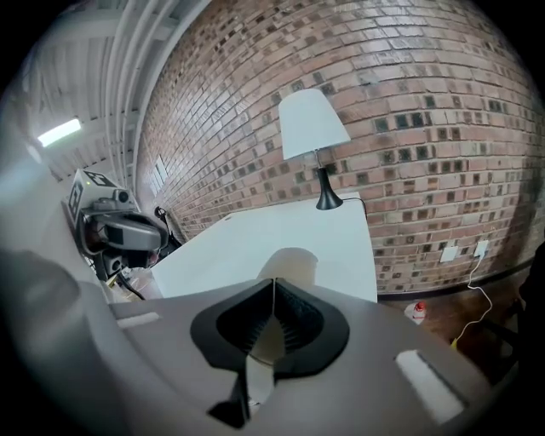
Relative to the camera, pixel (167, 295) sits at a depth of 26.4 cm.
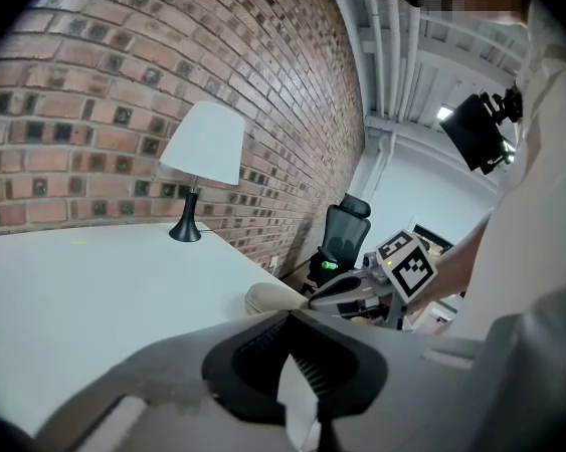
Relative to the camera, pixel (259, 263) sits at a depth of 110.7 cm.
